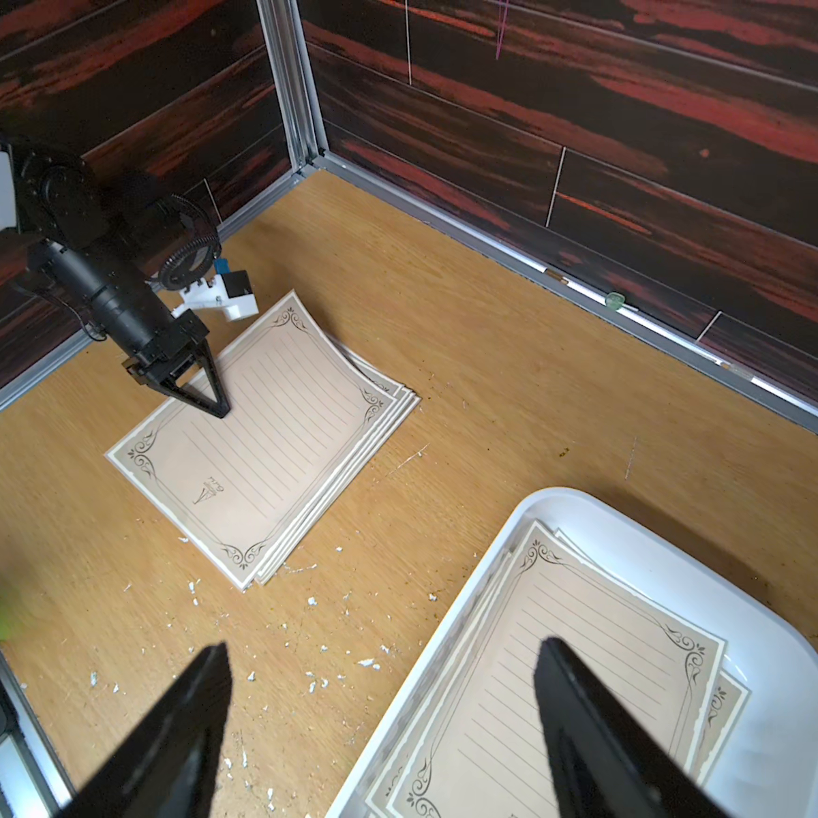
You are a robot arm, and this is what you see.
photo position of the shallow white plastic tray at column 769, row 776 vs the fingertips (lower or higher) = lower
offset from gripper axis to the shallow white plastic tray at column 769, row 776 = 28 centimeters to the right and 28 centimeters down
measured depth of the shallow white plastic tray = 33 centimeters
